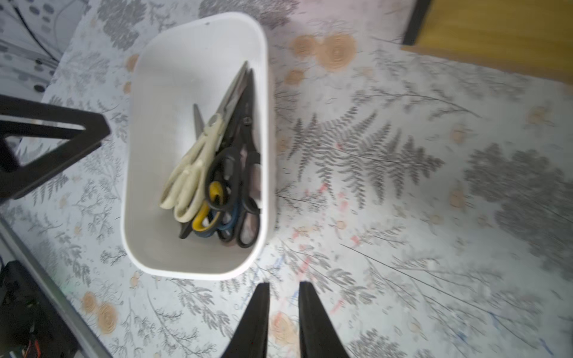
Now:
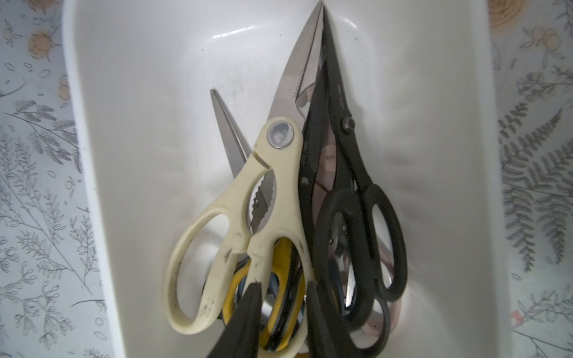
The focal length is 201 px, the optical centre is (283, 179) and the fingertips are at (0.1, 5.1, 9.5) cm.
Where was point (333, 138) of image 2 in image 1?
[239, 126]
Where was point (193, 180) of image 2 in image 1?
[178, 146]
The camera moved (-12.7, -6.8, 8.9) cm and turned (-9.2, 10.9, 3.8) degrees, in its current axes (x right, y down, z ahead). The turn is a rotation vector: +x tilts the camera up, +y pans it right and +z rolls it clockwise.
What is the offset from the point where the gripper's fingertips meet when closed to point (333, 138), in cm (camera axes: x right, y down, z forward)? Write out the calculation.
Same point in image 1: (239, 126)
Lens distortion: small
Without the rotation = (239, 126) rotated by (9.2, -10.9, -3.8) degrees = (187, 89)
Shift in x = 187 - 333 = -146 px
Pixels from centre = 187 - 283 = -96 px
Depth = (focal length * move right - pixels from centre * move ahead) / shift = (201 * (-12.7) - (-96) * 8.9) / (-146) = (-2552.7 - (-854.4)) / (-146) = -1698.3 / (-146) = 11.6 cm
Right of the camera: about 2.9 cm
Down from the camera: about -2.2 cm
Offset = (right, down, depth) - fingertips = (2.9, -2.2, 11.6) - (0.1, 5.1, 9.5) = (2.8, -7.3, 2.1) cm
Between the fingers? no
